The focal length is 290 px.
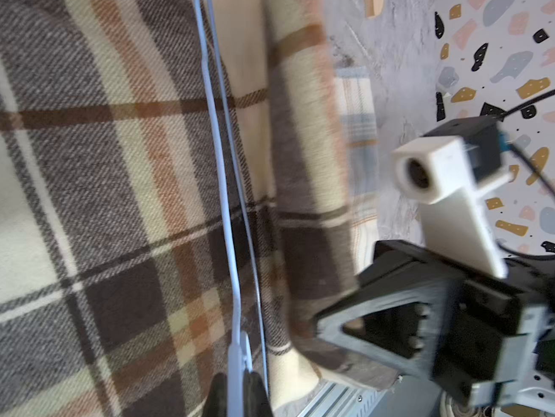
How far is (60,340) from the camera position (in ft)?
0.442

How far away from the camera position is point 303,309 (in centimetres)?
18.5

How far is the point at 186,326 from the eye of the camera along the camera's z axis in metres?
0.198

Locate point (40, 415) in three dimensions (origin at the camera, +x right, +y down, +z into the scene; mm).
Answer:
(-123, 101, 128)

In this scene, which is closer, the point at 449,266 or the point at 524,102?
the point at 449,266

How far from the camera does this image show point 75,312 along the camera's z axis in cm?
14.1

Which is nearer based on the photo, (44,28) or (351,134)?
(44,28)

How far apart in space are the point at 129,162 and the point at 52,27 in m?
0.070

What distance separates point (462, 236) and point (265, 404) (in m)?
0.167

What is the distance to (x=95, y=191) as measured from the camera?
149mm

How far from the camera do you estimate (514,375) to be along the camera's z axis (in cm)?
17.6

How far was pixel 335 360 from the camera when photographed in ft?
0.603

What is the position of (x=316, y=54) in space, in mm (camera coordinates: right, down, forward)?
(18, -72, 153)

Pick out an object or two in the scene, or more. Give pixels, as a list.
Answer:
- hanger [224,190]

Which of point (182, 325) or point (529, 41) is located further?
point (529, 41)

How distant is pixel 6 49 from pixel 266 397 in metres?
0.174

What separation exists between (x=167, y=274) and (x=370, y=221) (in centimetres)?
30.8

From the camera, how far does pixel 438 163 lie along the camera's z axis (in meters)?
0.169
